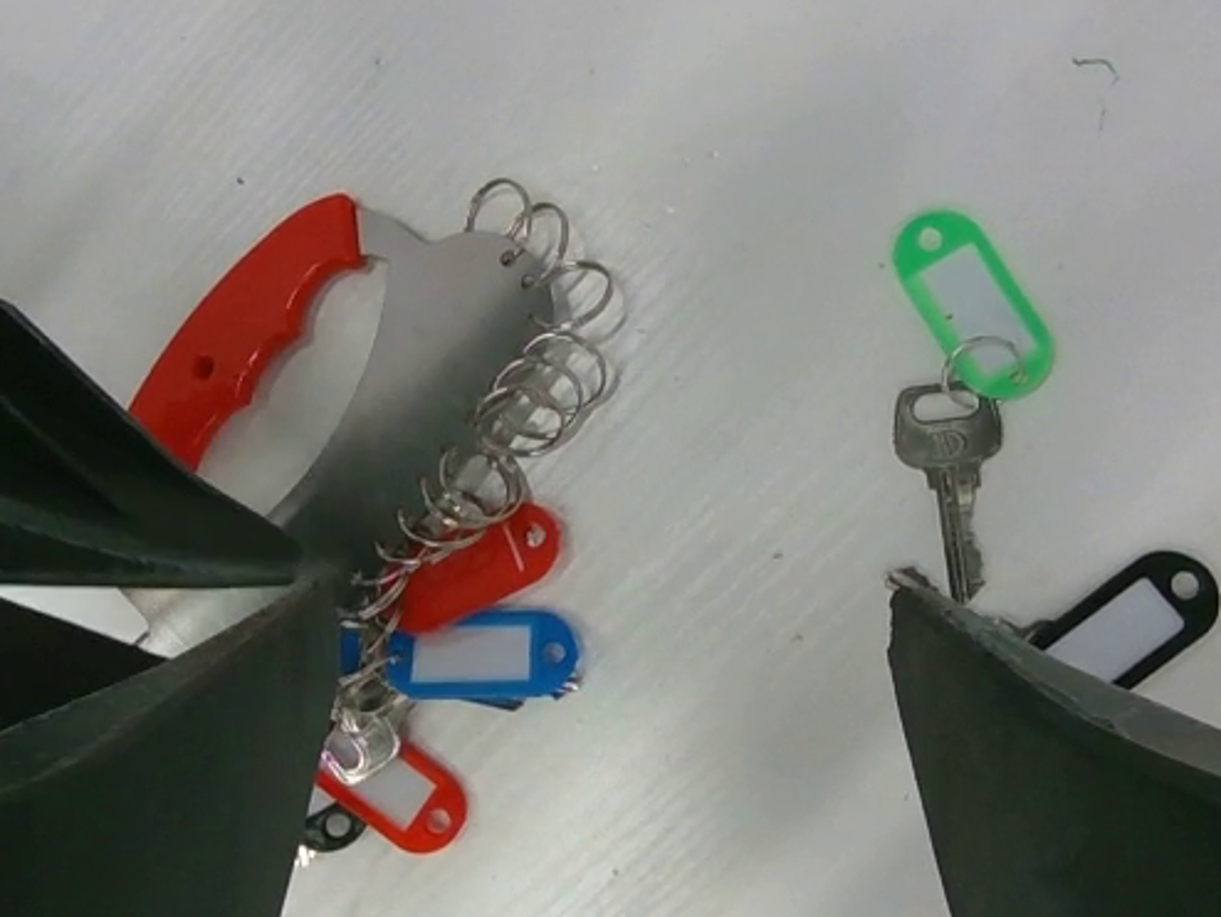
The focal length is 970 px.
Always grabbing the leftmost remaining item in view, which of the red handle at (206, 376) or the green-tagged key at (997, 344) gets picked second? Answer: the green-tagged key
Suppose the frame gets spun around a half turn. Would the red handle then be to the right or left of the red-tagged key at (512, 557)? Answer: right
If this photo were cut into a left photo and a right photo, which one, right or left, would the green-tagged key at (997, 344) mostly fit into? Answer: right
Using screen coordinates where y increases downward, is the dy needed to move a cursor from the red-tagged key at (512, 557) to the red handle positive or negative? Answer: negative
